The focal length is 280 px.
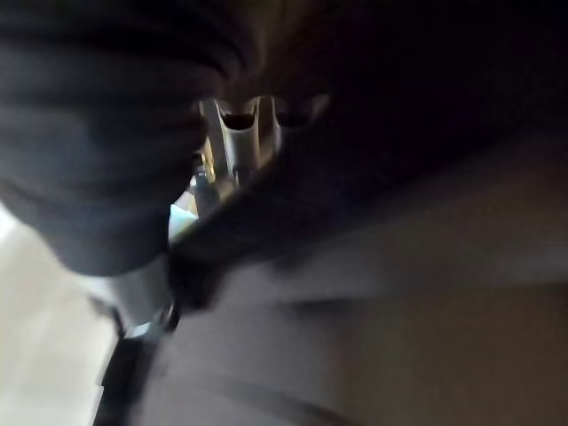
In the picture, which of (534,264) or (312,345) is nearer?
(534,264)

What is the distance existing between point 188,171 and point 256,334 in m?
0.055

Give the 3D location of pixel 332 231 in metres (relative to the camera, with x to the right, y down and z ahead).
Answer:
(0.018, 0.001, 0.082)

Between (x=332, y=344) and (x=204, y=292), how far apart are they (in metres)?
0.049

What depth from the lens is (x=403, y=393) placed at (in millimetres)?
66

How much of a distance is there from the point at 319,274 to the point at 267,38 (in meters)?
0.060

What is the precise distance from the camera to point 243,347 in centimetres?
9.1

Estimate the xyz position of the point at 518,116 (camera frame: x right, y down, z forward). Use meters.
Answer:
(0.053, -0.024, 0.060)

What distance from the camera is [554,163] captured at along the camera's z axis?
0.058 meters

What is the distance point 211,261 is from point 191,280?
11 millimetres

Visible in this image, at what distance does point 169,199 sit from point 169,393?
8.1 cm

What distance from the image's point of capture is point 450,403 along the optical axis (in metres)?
0.061

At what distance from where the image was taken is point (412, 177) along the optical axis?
0.073 meters

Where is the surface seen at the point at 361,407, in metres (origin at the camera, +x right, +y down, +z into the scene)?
(0.023, 0.046, 0.071)

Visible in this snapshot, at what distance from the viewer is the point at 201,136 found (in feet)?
0.201

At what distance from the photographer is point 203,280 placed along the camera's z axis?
0.335 feet

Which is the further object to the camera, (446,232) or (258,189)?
(258,189)

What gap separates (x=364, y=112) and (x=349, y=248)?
0.121ft

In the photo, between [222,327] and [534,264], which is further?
[222,327]

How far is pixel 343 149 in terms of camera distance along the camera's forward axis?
8.1 cm

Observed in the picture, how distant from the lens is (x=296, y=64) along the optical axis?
0.211 feet
